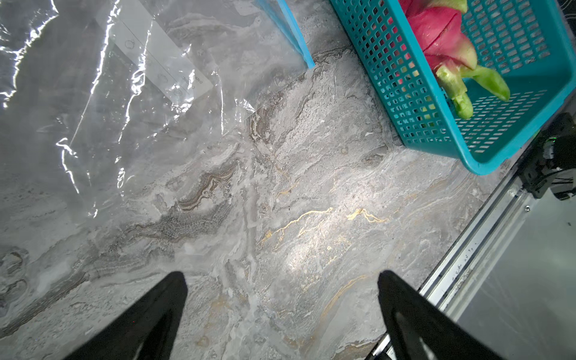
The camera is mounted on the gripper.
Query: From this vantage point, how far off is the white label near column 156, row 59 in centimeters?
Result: 24.5
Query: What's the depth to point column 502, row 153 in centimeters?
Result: 24.1
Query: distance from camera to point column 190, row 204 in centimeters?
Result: 24.9
